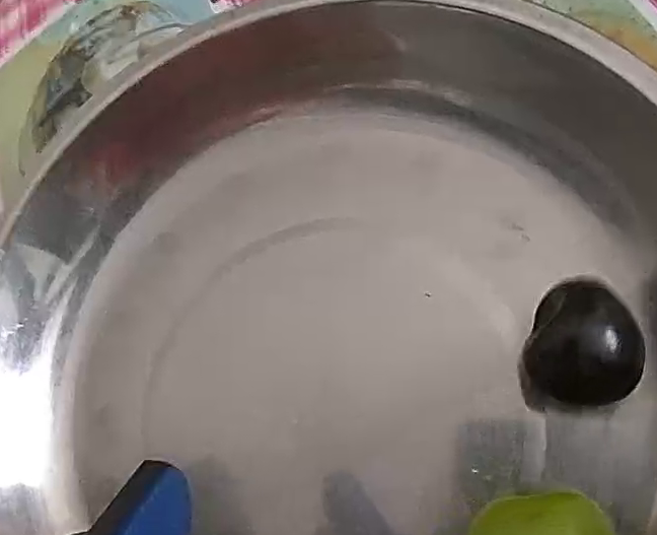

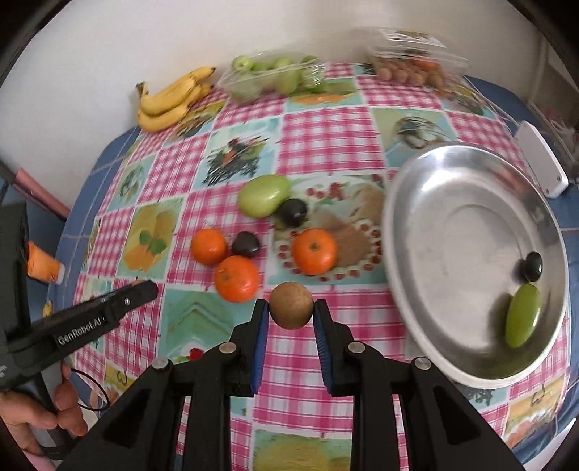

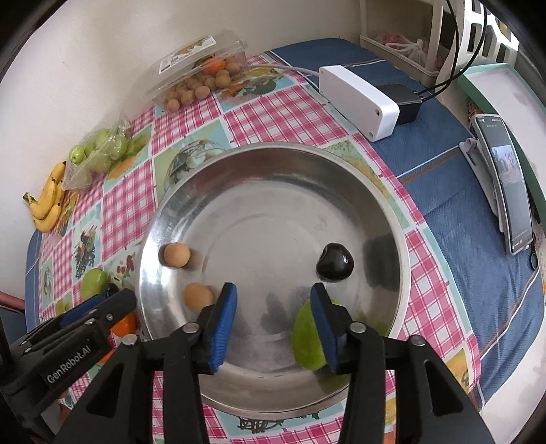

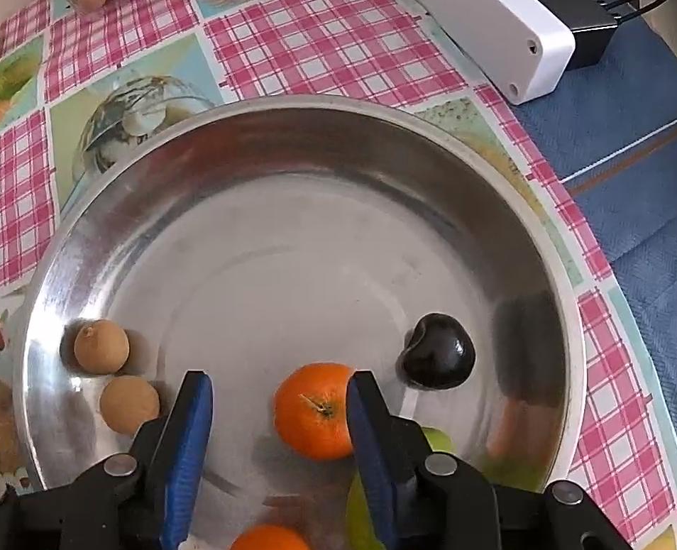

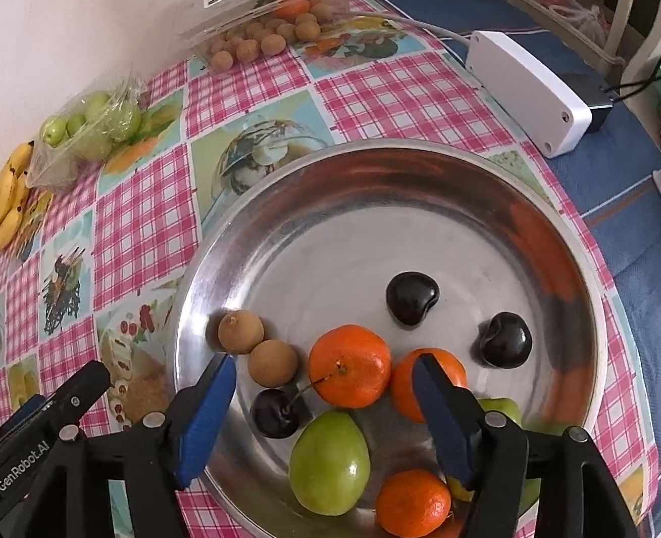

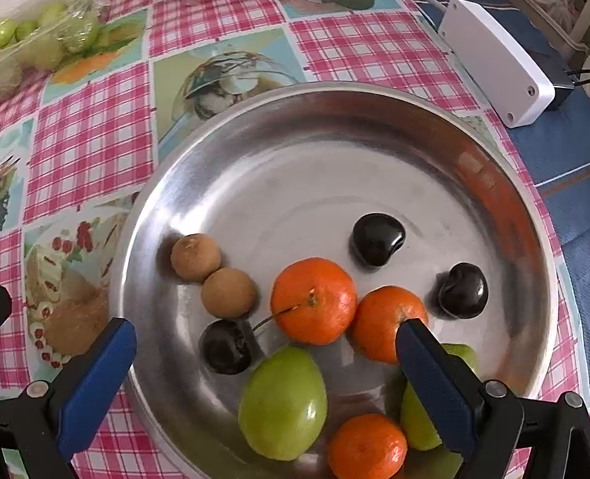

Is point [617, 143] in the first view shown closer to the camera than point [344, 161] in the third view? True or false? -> True
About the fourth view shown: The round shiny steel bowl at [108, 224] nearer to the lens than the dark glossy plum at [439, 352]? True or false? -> False
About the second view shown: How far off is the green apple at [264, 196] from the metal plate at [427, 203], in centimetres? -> Approximately 16.0 centimeters
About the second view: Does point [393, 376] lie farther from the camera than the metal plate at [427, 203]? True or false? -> False
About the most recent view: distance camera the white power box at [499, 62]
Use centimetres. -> Approximately 18.4 centimeters
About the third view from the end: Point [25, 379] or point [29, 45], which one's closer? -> Point [25, 379]
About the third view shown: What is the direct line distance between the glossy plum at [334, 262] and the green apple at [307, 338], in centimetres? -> Approximately 5.9 centimeters
